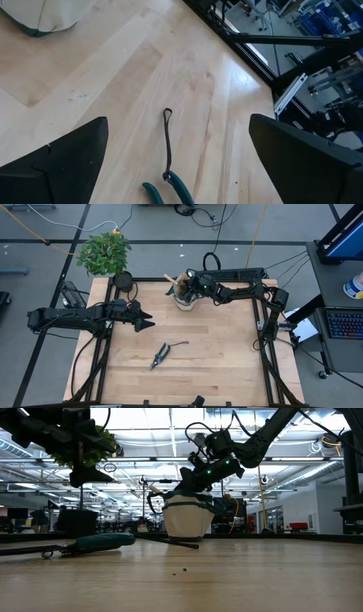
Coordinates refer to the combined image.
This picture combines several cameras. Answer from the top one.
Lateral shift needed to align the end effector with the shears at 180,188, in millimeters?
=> Right 18 mm.
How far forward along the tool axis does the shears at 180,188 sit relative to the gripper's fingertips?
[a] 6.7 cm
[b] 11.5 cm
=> b
